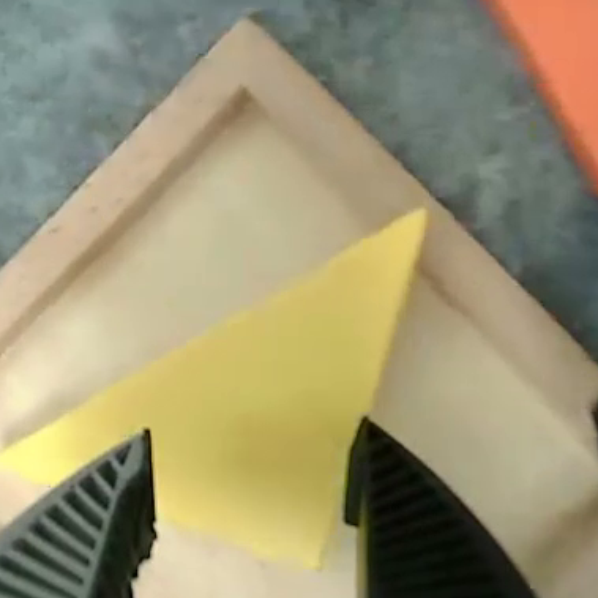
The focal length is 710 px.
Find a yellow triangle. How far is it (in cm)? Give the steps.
Location: (253, 409)
Edge pixels: (207, 332), (328, 539)
Size in the image = √((328 − 207)² + (539 − 332)²) = 240 px
Physical size ≈ 4.5 cm
Distance from the camera = focal length × physical size ÷ size in the image = 710 × 4.5 ÷ 240 = 13.3 cm
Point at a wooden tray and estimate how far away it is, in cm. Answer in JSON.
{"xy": [250, 179], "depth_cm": 14.3}
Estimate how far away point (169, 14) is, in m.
0.146
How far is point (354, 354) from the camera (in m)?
0.128
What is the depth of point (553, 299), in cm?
13.5
